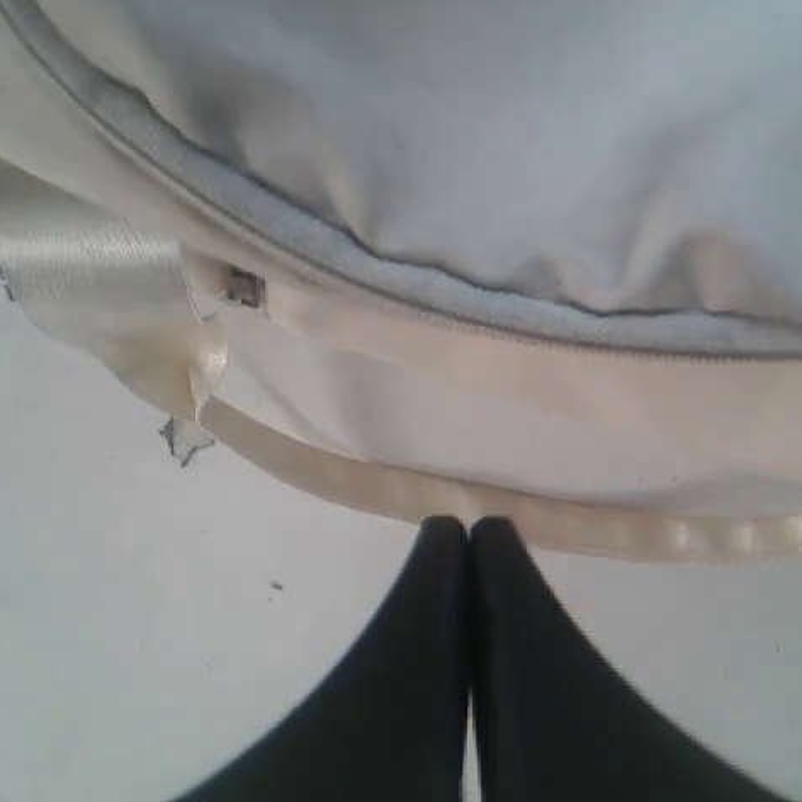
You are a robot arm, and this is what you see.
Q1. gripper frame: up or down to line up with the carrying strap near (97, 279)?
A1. up

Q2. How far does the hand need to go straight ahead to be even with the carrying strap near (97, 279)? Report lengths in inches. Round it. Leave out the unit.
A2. 3

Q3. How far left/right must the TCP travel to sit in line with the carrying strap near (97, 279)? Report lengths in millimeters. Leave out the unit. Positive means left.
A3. 82

